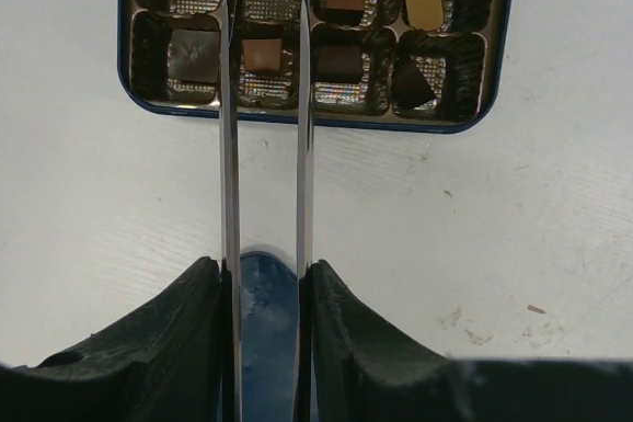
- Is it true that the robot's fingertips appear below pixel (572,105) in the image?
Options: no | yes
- yes
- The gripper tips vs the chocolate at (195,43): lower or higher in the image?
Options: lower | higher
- lower
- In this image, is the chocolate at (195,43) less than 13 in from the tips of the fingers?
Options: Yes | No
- Yes
